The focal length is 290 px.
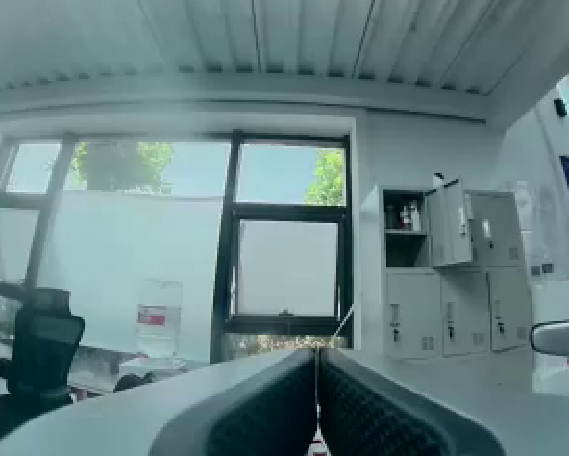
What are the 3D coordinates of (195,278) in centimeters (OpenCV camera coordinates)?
(-73.6, 41.3, 237.5)

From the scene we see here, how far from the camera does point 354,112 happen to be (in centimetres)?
230.9

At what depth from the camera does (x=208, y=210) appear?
2511mm

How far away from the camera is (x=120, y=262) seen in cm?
244.5

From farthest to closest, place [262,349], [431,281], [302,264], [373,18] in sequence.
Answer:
[302,264]
[262,349]
[373,18]
[431,281]

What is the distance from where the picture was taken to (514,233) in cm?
152.5

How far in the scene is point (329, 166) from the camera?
259.3 centimetres

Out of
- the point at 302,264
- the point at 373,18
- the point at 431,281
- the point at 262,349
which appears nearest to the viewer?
the point at 431,281

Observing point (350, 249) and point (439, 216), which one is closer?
point (439, 216)

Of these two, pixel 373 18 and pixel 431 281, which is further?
pixel 373 18

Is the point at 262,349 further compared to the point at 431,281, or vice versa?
the point at 262,349

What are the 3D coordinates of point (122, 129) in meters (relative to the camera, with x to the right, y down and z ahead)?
(-1.624, -0.943, 2.650)

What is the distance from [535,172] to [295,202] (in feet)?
7.682

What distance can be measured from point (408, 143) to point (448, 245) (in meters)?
1.201

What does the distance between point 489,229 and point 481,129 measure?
1.351 meters

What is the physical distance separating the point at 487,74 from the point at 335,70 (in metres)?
1.367

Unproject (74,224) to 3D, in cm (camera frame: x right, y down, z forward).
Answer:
(-202.3, -1.3, 254.1)

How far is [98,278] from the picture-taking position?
7.943ft

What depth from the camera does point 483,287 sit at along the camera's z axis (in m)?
1.451

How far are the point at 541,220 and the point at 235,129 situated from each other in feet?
9.645

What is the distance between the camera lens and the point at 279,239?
2.460m

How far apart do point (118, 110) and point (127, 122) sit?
0.150m

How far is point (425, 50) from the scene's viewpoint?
1896 millimetres
